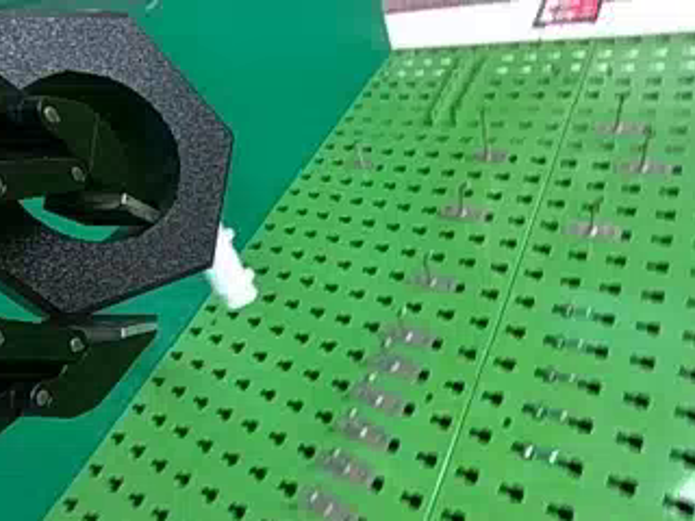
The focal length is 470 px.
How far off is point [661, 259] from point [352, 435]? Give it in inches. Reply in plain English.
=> Point [352, 435] and point [661, 259] sit about 18.9 inches from each other.
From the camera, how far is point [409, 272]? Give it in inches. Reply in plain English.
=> The camera sees point [409, 272] at a depth of 29.6 inches.
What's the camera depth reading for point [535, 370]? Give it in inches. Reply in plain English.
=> From where the picture was taken, point [535, 370] is about 23.2 inches away.
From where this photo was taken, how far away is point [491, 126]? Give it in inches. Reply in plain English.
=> The depth of point [491, 126] is 36.5 inches.
